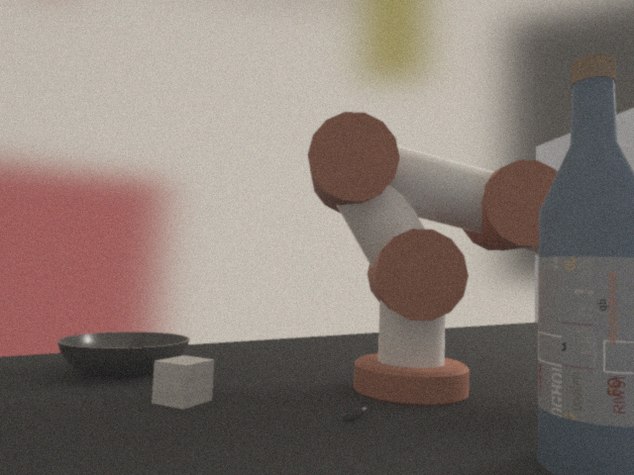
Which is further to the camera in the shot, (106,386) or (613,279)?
(106,386)

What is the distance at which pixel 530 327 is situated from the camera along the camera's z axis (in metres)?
1.422

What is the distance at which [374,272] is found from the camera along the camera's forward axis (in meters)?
0.518

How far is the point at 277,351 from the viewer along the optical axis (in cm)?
82.2

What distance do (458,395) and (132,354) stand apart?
0.359 m

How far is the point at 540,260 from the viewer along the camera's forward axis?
1.179 feet

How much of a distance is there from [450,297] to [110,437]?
338 mm

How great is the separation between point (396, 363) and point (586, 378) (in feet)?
0.771

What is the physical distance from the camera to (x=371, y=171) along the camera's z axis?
52.3 cm

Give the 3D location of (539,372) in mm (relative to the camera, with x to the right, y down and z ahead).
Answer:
(165, 100, 354)

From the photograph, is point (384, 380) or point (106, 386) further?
point (106, 386)

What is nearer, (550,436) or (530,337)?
(550,436)

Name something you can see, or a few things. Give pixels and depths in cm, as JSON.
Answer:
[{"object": "block", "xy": [182, 381], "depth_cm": 46.9}, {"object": "bowl", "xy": [123, 357], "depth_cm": 55.2}, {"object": "bottle", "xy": [596, 298], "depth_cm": 31.7}]

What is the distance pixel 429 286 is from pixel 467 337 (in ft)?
2.150

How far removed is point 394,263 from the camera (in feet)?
1.687

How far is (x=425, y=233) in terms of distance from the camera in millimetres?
516

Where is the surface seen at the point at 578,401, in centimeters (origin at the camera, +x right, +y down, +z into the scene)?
(17.5, 11.0, 31.9)

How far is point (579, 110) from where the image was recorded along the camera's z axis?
0.356 m
